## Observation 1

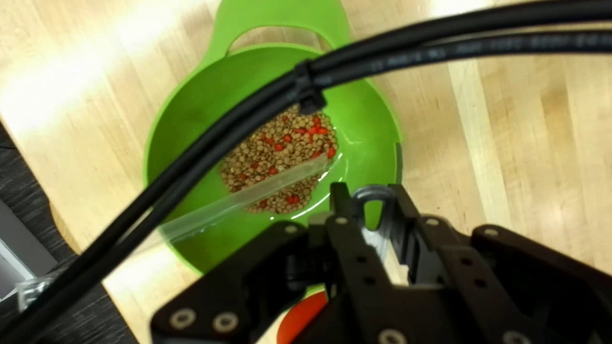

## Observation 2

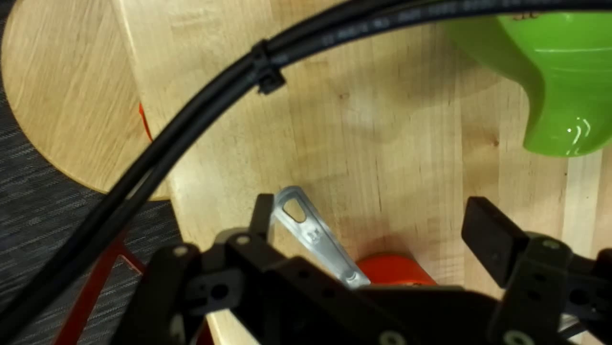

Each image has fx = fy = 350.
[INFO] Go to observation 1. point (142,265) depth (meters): 0.356
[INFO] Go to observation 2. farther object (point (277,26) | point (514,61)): point (277,26)
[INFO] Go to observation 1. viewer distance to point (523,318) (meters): 0.074
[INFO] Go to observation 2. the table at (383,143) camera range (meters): 0.219
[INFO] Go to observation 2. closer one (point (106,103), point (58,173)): point (106,103)
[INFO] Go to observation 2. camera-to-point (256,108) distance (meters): 0.203
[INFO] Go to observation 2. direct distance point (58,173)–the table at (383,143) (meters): 1.278
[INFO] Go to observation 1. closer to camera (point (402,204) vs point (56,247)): point (402,204)
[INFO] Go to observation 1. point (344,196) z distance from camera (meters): 0.150
